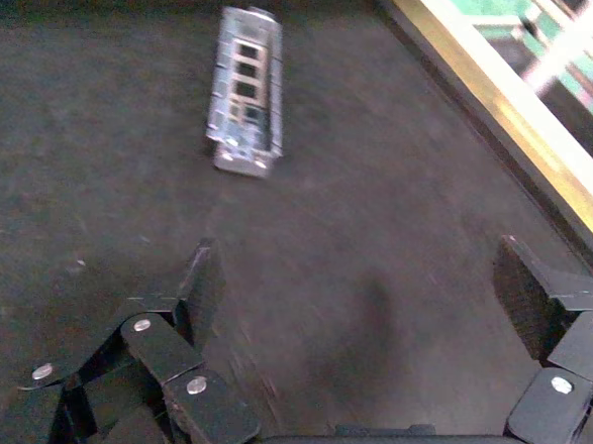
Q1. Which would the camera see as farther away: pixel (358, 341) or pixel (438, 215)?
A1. It's pixel (438, 215).

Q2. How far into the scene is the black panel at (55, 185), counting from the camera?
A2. Close to 0.202 metres.

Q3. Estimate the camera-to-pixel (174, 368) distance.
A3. I'd say 0.094 metres.

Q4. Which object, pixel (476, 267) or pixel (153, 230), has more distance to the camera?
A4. Pixel (476, 267) is further away.

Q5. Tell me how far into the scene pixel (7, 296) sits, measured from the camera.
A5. Close to 0.173 metres.

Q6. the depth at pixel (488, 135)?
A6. Roughly 0.343 metres from the viewpoint.

